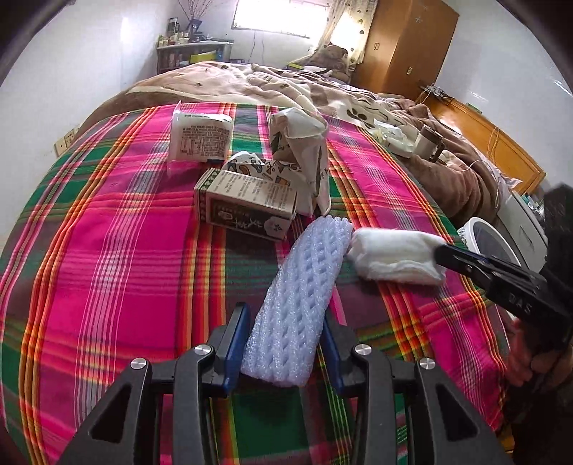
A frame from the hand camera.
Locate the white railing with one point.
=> white railing not visible
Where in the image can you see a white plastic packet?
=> (201, 136)
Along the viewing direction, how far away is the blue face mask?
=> not in view
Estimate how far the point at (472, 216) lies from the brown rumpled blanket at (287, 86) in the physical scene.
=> about 89.9 centimetres
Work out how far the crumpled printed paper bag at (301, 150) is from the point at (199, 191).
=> about 7.3 centimetres
